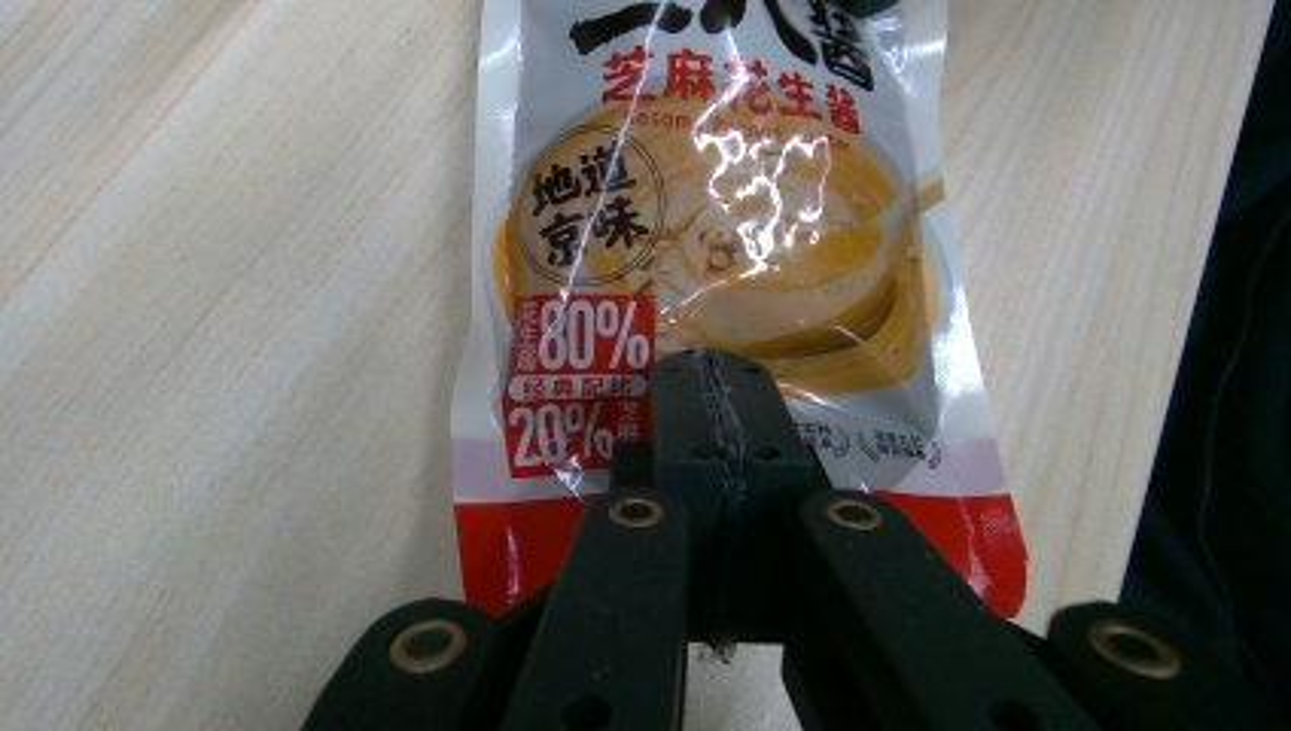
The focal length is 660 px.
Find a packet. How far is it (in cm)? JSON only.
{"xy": [710, 199], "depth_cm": 10.8}
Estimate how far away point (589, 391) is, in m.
0.10
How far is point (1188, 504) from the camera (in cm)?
17.2
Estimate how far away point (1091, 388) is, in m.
0.13
